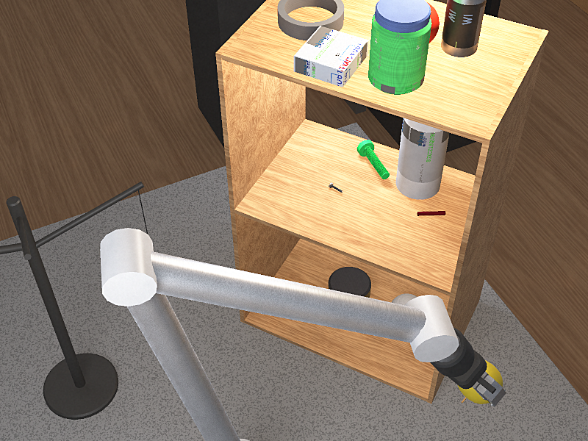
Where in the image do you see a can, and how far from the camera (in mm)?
(350,281), 1650 mm

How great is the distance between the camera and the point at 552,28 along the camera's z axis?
11.294ft

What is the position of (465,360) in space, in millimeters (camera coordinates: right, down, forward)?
(226, 184, 1098)

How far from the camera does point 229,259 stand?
5.736 ft

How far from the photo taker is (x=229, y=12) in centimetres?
250.3

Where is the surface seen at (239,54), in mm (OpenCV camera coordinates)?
(-76, -231, 1166)

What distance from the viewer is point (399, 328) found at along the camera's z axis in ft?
3.303

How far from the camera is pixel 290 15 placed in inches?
48.38

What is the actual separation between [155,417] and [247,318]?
0.262 meters

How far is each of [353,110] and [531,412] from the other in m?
1.763

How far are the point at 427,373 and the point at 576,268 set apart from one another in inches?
47.93

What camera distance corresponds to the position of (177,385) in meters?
1.058

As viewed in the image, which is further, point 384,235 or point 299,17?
point 384,235

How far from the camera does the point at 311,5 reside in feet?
4.078

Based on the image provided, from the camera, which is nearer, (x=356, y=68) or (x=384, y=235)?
(x=356, y=68)

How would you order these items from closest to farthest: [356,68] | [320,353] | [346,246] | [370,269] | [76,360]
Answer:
[356,68], [346,246], [76,360], [320,353], [370,269]

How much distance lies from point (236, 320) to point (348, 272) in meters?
0.243

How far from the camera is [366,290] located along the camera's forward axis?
5.362 feet
